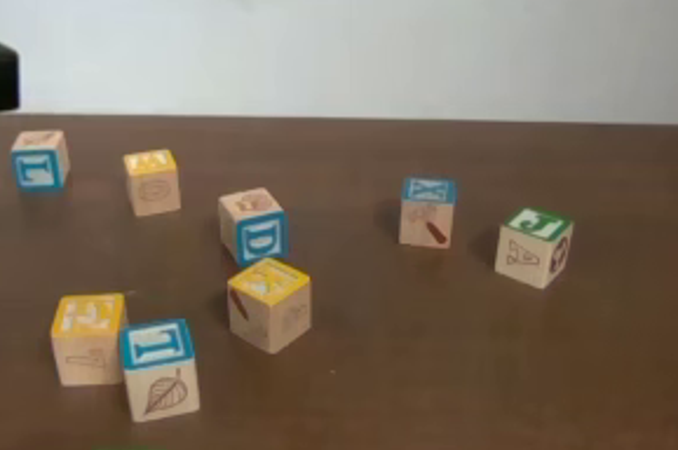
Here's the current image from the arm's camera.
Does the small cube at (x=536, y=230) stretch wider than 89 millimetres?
No
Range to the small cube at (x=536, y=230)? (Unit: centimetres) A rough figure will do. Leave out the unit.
41
